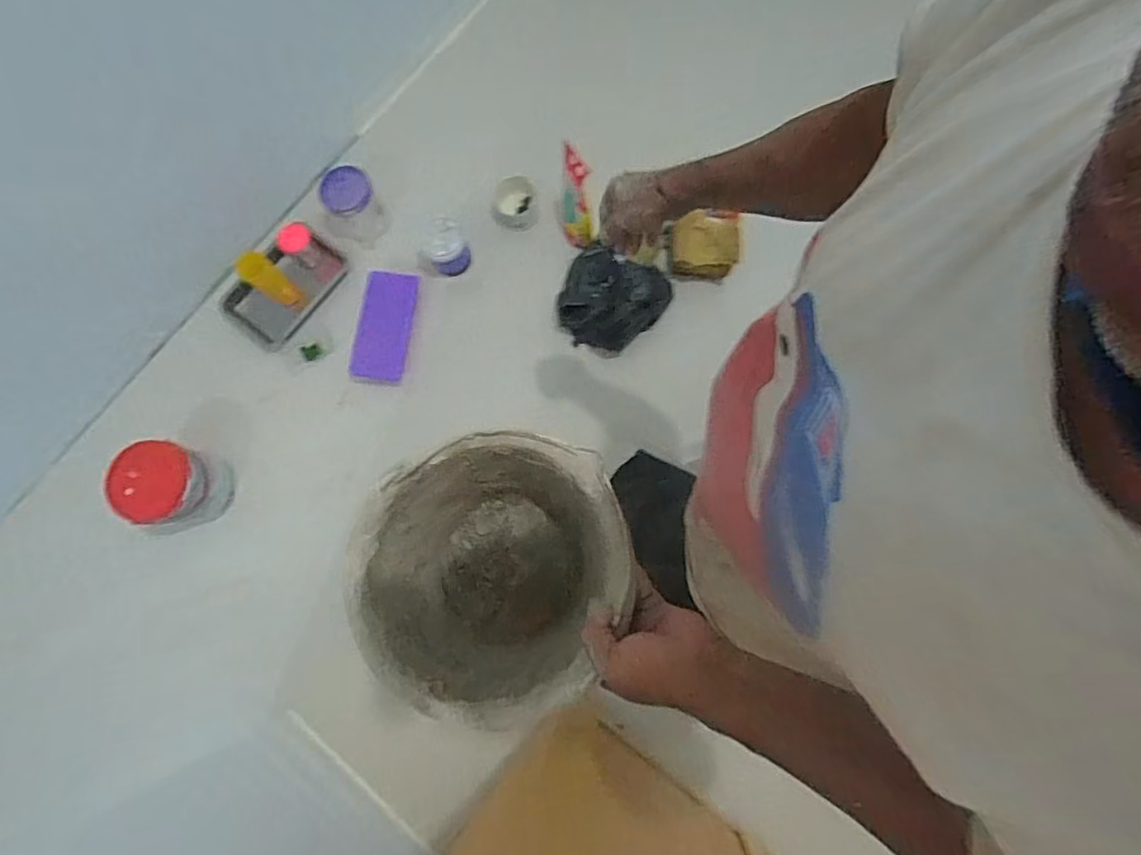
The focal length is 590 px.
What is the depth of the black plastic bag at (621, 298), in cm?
143.4
